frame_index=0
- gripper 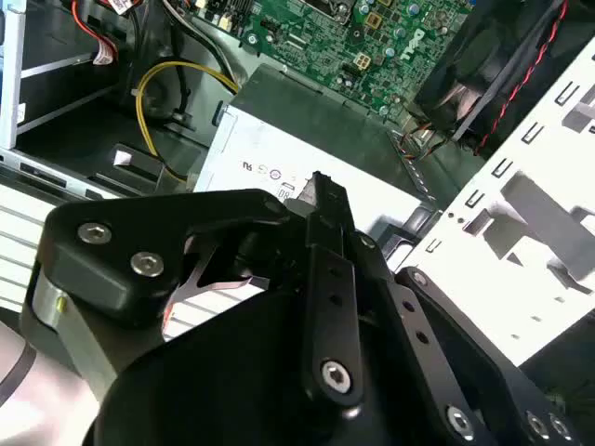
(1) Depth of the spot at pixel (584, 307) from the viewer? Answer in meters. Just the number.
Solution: 0.476
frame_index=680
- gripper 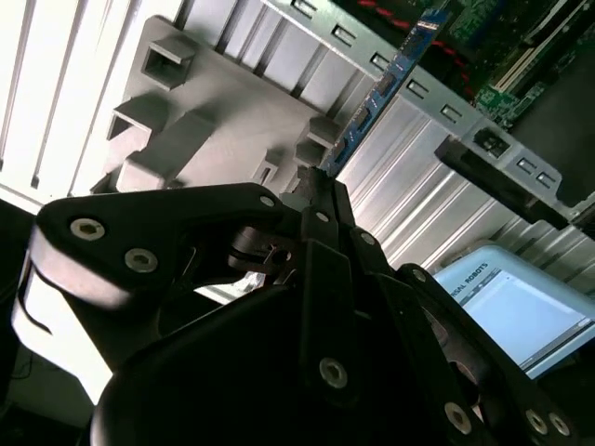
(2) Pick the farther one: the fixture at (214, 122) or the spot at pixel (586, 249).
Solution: spot at pixel (586, 249)
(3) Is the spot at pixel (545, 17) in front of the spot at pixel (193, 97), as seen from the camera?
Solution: Yep
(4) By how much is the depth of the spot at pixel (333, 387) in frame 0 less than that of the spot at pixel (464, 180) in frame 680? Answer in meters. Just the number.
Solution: 0.322
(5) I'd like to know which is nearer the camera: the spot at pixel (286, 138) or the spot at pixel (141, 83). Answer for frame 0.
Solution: spot at pixel (286, 138)
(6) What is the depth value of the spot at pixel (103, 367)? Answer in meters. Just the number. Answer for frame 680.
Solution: 0.066
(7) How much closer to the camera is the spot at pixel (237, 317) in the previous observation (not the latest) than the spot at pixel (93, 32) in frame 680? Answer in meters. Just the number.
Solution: 0.251
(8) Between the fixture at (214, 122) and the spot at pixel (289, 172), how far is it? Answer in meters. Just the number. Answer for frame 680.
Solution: 0.089
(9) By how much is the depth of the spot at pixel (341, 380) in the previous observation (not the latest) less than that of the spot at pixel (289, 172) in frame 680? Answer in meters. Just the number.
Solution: 0.317
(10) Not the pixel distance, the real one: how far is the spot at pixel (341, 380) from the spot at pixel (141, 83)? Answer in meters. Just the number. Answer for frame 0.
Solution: 0.279
